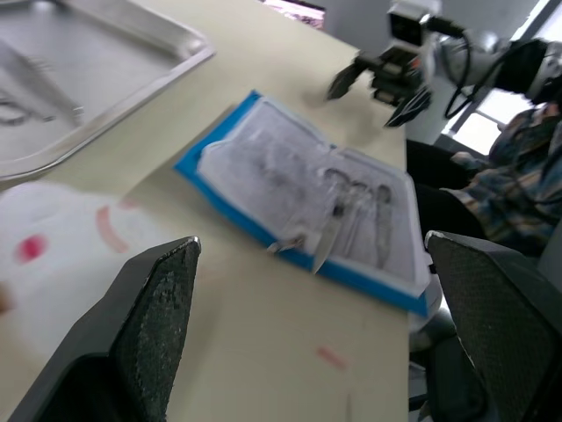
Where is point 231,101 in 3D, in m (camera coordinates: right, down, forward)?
(-0.051, -0.109, 0.344)

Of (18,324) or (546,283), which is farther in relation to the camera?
(18,324)

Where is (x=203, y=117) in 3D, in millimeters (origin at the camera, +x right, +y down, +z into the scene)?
(-70, -82, 304)

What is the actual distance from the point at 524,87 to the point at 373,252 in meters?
0.349

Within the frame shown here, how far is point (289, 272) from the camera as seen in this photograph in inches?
8.05

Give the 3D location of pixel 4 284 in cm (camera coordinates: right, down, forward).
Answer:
(-10.1, 2.7, 12.4)

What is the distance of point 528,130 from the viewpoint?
87.4 centimetres

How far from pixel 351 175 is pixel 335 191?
0.038 m

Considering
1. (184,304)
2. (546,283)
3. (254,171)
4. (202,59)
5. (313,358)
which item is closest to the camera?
(546,283)

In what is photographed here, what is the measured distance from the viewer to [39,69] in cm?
27.0

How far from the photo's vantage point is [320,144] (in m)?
0.333

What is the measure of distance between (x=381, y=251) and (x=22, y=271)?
0.199 metres

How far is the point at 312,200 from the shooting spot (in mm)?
256

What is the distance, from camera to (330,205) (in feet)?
0.851

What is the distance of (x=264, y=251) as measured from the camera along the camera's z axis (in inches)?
8.27

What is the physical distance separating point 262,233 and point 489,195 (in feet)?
3.011

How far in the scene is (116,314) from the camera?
6.0 cm

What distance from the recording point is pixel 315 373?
17.0 centimetres

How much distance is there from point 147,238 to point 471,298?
0.149 metres

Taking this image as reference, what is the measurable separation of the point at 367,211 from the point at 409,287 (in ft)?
0.237

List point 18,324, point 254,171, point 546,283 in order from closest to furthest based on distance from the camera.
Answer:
point 546,283, point 18,324, point 254,171

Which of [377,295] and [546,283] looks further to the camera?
[377,295]
